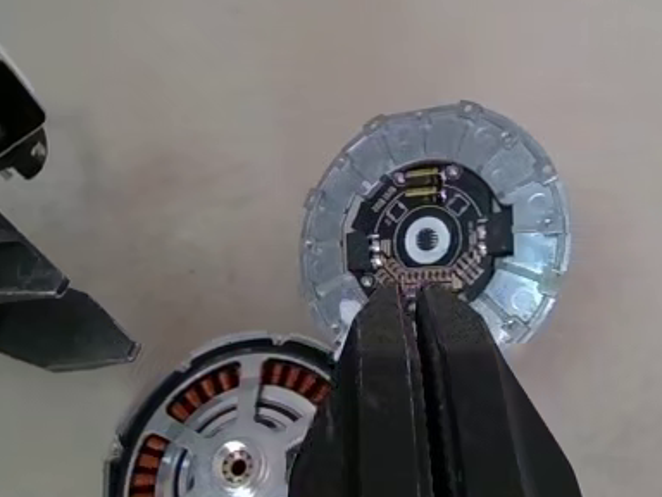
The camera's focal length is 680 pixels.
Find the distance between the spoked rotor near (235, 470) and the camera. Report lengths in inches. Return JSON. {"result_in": 8.4}
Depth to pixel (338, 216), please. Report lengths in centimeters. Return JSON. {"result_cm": 23.4}
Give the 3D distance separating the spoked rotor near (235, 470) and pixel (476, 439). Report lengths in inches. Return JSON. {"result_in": 6.2}
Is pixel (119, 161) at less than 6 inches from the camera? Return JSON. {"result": false}
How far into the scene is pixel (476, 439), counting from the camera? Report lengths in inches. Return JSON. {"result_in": 2.7}
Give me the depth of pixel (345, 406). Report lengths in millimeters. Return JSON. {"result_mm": 74}
